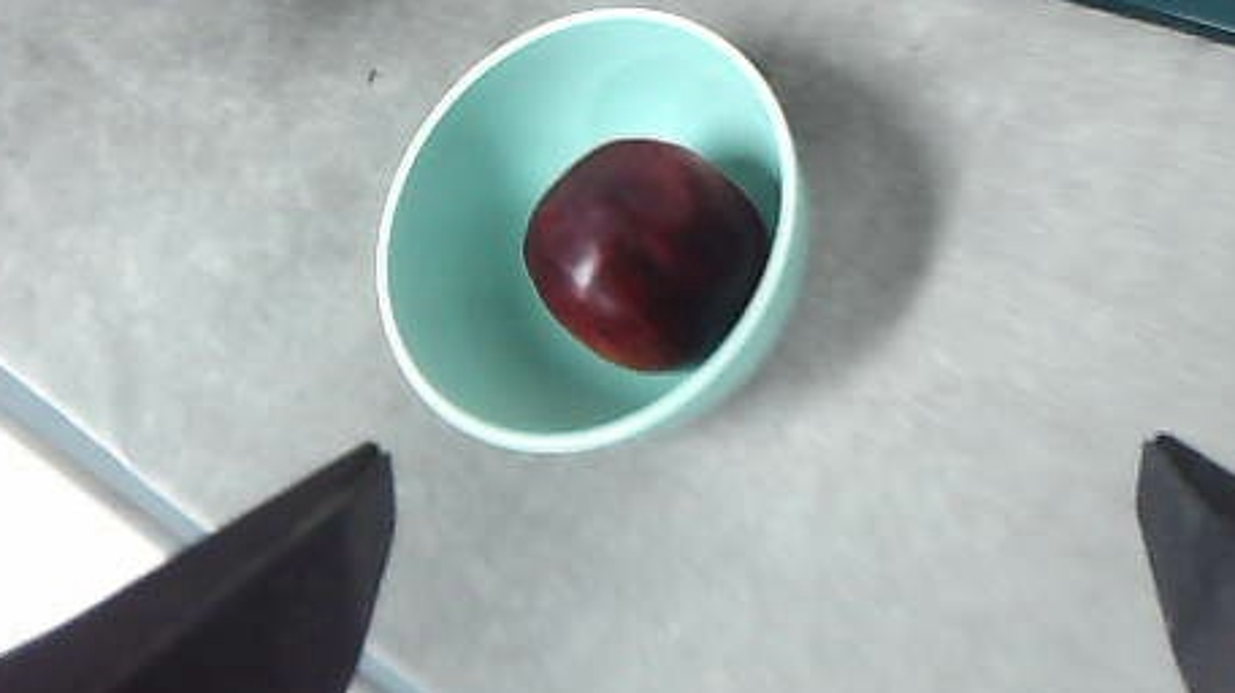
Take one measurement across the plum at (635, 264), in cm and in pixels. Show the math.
Real size ≈ 5.7 cm
Edges: (575, 337), (716, 169)
Size in pixels = √((716 - 575)² + (337 - 169)²) = 219 px
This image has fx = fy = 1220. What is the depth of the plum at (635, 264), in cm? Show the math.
Depth = focal length · real size / size in pixels = 1220 · 5.7 / 219 = 31.8 cm
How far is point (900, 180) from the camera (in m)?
0.348
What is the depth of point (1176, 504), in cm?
11.1
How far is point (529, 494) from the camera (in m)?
0.352
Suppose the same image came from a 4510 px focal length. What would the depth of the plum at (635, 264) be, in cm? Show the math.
Depth = focal length · real size / size in pixels = 4510 · 5.7 / 219 = 117.4 cm
